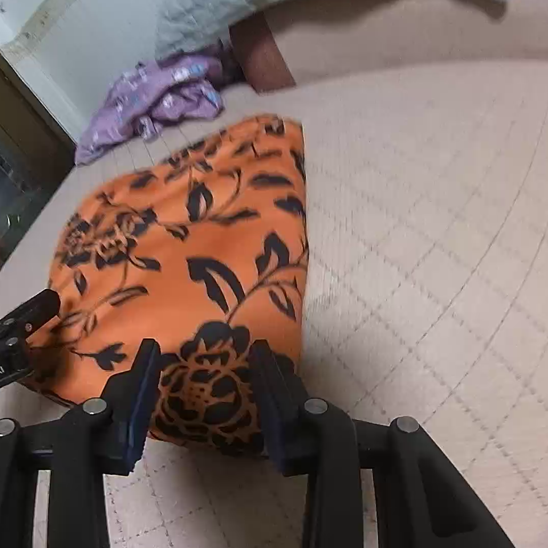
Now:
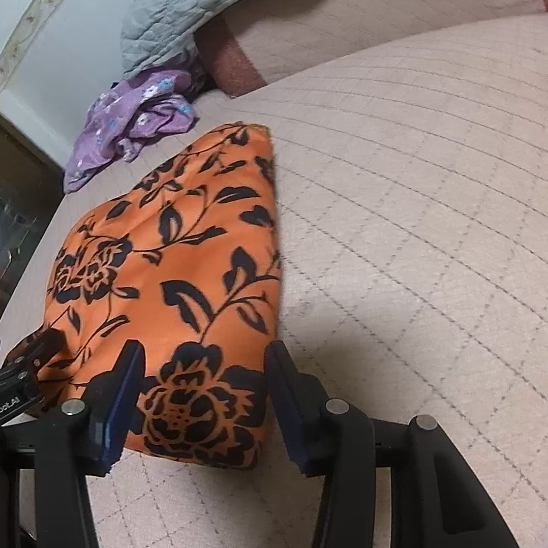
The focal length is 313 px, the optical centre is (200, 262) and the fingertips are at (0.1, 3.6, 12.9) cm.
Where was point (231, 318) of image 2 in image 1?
[261, 300]
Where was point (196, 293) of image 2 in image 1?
[225, 271]
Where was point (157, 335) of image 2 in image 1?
[179, 310]
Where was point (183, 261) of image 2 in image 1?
[212, 239]
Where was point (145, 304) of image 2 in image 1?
[167, 277]
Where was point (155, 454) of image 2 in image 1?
[164, 437]
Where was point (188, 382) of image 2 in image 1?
[211, 361]
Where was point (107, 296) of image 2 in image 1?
[123, 264]
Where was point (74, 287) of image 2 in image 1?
[86, 252]
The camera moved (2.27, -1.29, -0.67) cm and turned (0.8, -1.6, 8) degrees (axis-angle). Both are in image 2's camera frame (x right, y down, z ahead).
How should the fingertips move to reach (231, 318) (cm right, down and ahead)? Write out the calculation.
Match in image 1: (261, 300)
Lens distortion: small
With the camera's turn undone = (261, 300) rotated by (-0.8, 1.6, -8) degrees = (275, 295)
Parallax in x = 275 - 231 = 44 px
Pixels from centre = 275 - 200 = 75 px
Depth = (focal length * move right - pixels from centre * move ahead) / parallax = (313 * 2.27 - 75 * (-0.67)) / 44 = (710.51 - (-50.25)) / 44 = 760.76 / 44 = 17.3 cm
Right of the camera = (x - centre x) * depth / focal length = (231 - 200) * 17.3 / 313 = 1.7 cm
Down from the camera = (y - centre y) * depth / focal length = (318 - 262) * 17.3 / 313 = 3.1 cm
Offset = (right, down, depth) - fingertips = (1.7, 3.1, 17.3) - (0.1, 3.6, 12.9) = (1.6, -0.5, 4.4) cm
Between the fingers? no
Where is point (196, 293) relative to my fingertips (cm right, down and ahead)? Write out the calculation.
Match in image 1: (225, 271)
Lens distortion: small
With the camera's turn undone = (225, 271) rotated by (-0.8, 1.6, -8) degrees = (235, 271)
Parallax in x = 235 - 196 = 39 px
Pixels from centre = 235 - 200 = 35 px
Depth = (focal length * move right - pixels from centre * move ahead) / parallax = (313 * 2.27 - 35 * (-0.67)) / 39 = (710.51 - (-23.45)) / 39 = 733.96 / 39 = 18.8 cm
Right of the camera = (x - centre x) * depth / focal length = (196 - 200) * 18.8 / 313 = -0.2 cm
Down from the camera = (y - centre y) * depth / focal length = (293 - 262) * 18.8 / 313 = 1.9 cm
Offset = (right, down, depth) - fingertips = (-0.2, 1.9, 18.8) - (0.1, 3.6, 12.9) = (-0.3, -1.7, 5.9) cm
Between the fingers? no
